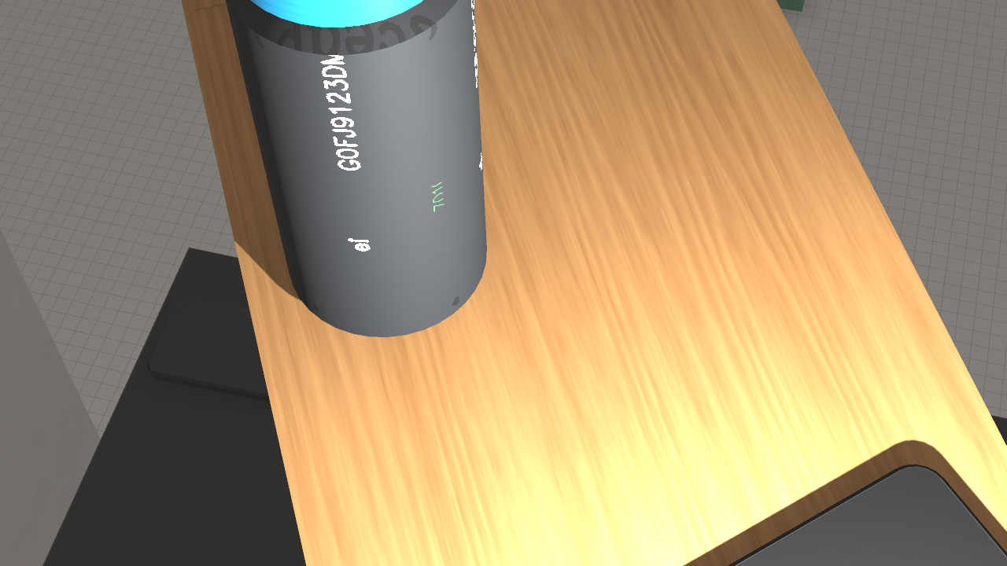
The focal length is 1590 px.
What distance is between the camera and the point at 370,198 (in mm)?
432

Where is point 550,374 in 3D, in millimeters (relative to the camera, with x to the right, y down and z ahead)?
(14, 28, 488)

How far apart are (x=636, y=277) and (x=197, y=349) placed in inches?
26.52

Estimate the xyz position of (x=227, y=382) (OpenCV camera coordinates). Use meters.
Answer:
(-0.192, 0.069, 1.112)

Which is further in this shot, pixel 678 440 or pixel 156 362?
pixel 156 362

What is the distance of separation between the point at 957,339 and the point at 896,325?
142.4 centimetres

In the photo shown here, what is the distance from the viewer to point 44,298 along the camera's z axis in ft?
6.299

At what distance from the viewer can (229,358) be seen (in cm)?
112.3

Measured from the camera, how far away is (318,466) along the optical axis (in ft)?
1.549

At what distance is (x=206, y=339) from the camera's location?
1133 millimetres

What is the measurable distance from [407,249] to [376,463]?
6.6cm

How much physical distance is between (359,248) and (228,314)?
711mm

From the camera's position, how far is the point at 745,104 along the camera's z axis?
54.8cm

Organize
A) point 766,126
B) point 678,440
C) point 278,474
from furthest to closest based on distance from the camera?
1. point 278,474
2. point 766,126
3. point 678,440

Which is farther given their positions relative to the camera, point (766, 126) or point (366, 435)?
point (766, 126)

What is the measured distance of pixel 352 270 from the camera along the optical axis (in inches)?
18.16

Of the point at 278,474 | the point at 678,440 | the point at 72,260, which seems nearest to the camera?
the point at 678,440

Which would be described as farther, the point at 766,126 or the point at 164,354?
the point at 164,354

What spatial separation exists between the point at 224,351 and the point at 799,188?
2.208ft

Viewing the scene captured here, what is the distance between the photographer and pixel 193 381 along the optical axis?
1114 mm

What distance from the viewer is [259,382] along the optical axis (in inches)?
43.75

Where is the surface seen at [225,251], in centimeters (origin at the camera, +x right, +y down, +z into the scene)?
(-34.1, -3.9, 195.4)

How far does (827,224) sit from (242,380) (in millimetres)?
666
